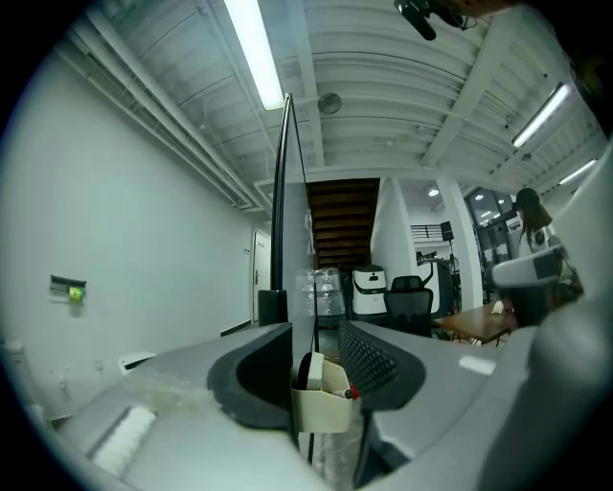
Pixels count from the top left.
viewer distance to the point at (266, 224): 343 cm
the point at (358, 305) camera range: 218 cm
range to the point at (176, 272): 129 cm
the point at (420, 314) depth value: 113 cm
est. distance the point at (176, 272) to the point at (420, 314): 260 cm
camera-to-point at (241, 246) distance: 259 cm
viewer distance to the point at (438, 241): 385 cm
line length the point at (241, 246) to the point at (358, 305): 231 cm
